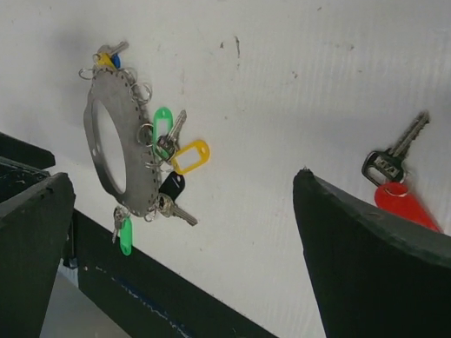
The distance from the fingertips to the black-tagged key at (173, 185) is 225mm.
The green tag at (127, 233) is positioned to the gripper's left.
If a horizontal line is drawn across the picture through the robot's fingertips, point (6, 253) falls below it.
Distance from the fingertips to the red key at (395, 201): 150mm.
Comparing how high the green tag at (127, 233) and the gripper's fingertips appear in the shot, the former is lower.
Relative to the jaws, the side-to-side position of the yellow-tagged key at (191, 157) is 7mm to the right.
